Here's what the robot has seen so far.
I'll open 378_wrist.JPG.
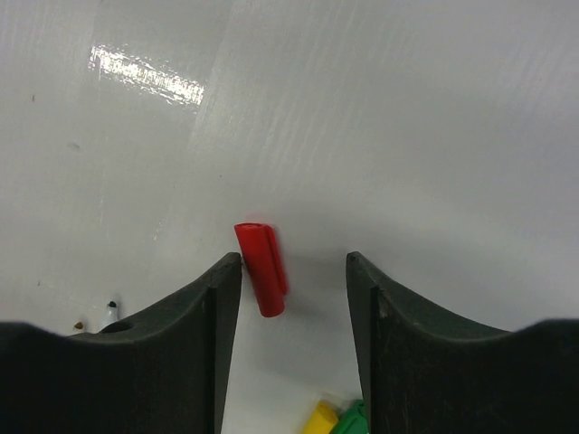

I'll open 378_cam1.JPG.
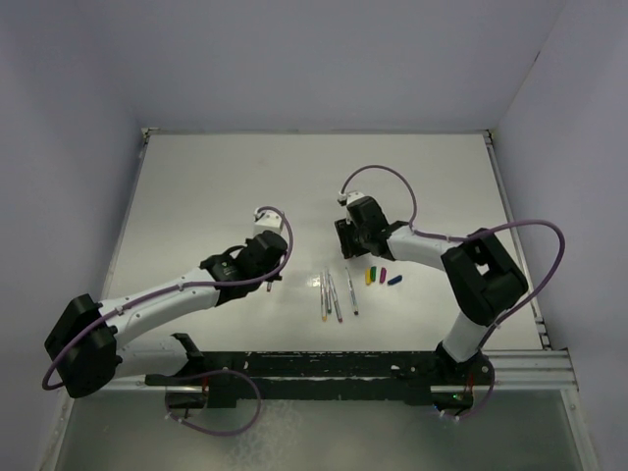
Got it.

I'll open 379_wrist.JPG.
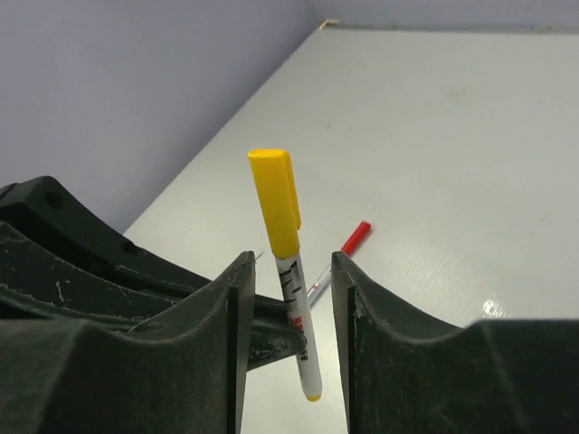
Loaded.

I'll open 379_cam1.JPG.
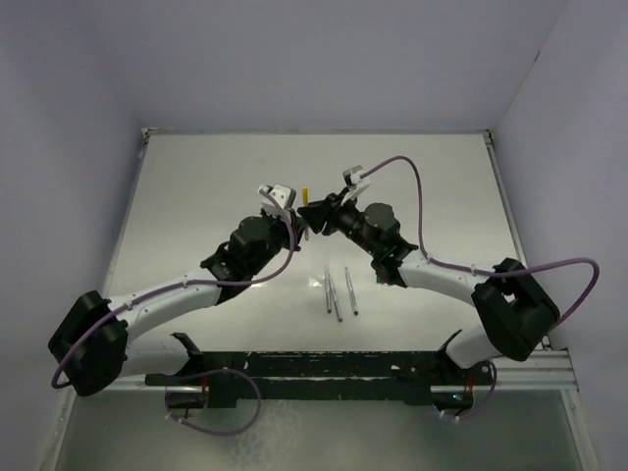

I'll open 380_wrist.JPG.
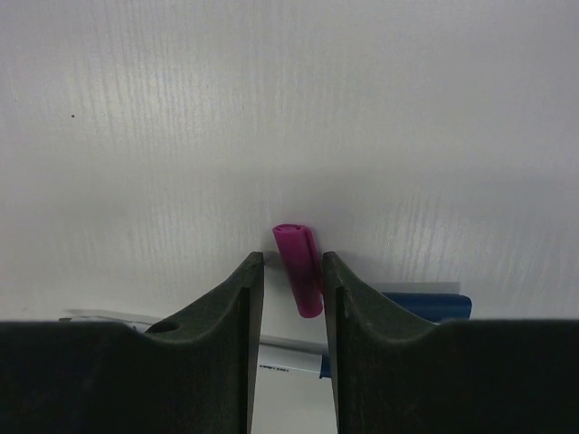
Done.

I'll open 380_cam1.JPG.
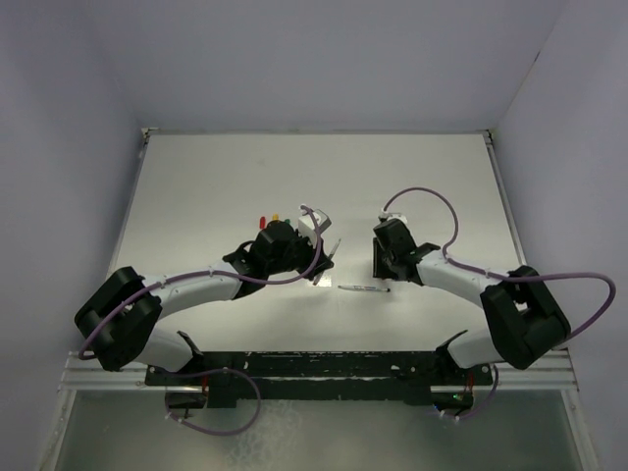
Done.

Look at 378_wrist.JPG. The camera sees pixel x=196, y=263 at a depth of 0.157 metres.
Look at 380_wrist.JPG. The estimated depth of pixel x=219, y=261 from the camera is 0.156 metres.
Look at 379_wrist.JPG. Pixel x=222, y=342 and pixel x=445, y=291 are 0.281 metres apart.
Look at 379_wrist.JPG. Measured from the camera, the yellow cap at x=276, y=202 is 0.116 metres away.
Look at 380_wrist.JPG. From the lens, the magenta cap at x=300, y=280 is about 0.148 metres away.
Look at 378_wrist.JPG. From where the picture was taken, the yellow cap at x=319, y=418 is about 0.165 metres away.
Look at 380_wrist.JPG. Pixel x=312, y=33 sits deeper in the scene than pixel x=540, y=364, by 0.090 metres.
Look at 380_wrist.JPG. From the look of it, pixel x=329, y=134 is 0.133 metres from the camera.
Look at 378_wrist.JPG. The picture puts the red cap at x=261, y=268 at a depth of 0.147 metres.
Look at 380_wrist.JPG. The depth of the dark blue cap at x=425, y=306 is 0.146 metres.
